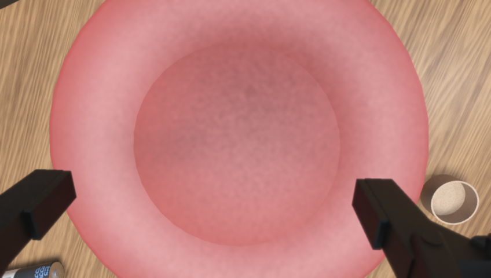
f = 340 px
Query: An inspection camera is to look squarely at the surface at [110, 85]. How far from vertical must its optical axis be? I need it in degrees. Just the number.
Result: 12
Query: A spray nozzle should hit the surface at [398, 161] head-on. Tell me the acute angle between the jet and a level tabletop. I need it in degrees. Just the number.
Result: 78
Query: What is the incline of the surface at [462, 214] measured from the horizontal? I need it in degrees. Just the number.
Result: 89
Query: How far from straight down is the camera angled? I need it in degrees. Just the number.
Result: 10
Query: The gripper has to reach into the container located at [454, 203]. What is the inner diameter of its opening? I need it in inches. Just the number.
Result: 1.1
